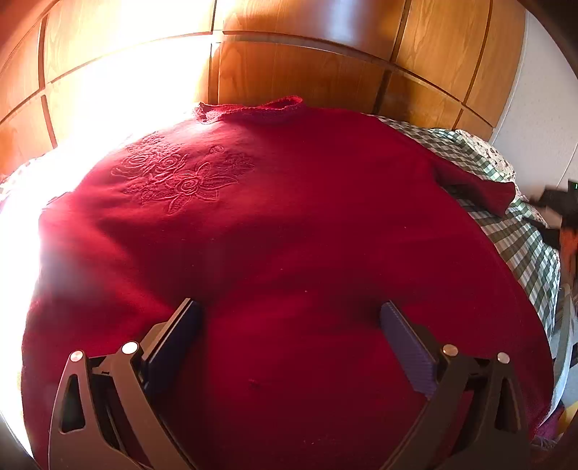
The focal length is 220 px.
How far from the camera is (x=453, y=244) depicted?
0.444 ft

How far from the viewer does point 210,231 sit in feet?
0.416

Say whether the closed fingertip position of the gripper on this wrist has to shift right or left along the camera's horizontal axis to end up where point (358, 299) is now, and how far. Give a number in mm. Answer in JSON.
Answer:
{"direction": "right", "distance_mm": 38}

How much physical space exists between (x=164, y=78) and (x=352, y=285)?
412mm

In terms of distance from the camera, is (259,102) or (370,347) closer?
(370,347)

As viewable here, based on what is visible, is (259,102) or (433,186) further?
(259,102)

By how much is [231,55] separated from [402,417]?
1.496 feet

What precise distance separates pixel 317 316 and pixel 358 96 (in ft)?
1.465

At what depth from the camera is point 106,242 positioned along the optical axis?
0.110 m

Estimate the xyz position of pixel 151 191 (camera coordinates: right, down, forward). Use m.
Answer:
(-0.103, -0.040, 0.145)

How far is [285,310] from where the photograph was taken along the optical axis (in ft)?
0.337

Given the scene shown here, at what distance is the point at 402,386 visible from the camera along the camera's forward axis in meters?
0.075

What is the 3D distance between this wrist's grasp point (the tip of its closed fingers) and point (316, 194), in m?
0.076

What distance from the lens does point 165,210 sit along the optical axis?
0.133 meters

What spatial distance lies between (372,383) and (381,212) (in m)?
0.114

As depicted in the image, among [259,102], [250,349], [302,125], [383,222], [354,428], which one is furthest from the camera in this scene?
[259,102]

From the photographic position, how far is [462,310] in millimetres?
102

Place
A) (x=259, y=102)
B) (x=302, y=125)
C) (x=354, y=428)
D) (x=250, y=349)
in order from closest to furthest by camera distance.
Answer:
1. (x=354, y=428)
2. (x=250, y=349)
3. (x=302, y=125)
4. (x=259, y=102)

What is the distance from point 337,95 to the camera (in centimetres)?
36.1

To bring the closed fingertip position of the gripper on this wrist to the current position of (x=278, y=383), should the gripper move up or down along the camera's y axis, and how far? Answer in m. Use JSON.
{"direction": "down", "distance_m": 0.023}

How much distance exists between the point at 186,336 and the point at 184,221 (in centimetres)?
7.3

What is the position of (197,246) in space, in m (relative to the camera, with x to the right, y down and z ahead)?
(-0.051, 0.002, 0.120)

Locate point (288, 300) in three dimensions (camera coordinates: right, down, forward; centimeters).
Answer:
(0.1, 2.8, 10.6)

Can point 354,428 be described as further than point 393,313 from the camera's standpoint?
No

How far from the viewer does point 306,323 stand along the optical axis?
0.324 feet

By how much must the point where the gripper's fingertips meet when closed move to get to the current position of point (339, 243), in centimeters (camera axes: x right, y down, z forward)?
(3.1, -3.5, 0.0)

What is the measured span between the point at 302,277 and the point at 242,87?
14.20 inches
